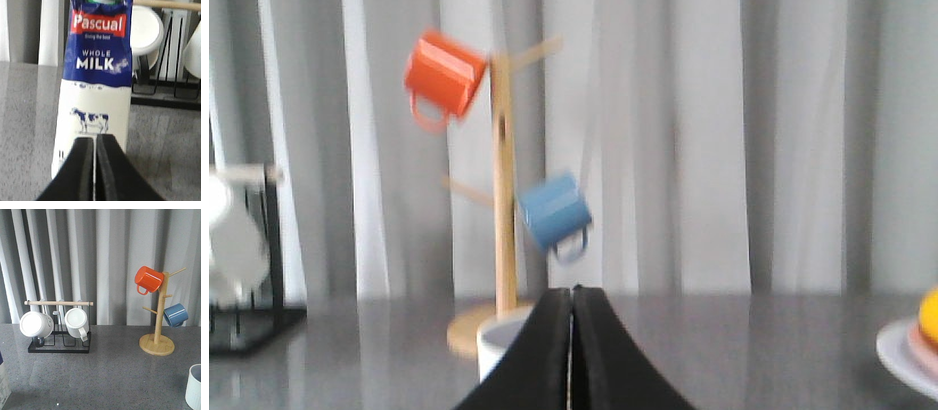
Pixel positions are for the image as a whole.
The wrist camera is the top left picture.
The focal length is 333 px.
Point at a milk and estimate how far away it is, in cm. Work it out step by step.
Pixel: (92, 97)
Edge pixels: (63, 76), (131, 84)
Size in the image = sqrt((131 - 63)^2 + (84 - 76)^2) = 68 px
Real size ≈ 6.4 cm
Depth = focal length * real size / size in the image = 333 * 6.4 / 68 = 31.3 cm
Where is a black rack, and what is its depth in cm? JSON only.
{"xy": [181, 97], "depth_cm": 62.7}
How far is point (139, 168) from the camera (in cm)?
38.0
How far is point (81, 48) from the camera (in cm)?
29.9
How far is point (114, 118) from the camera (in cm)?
31.8
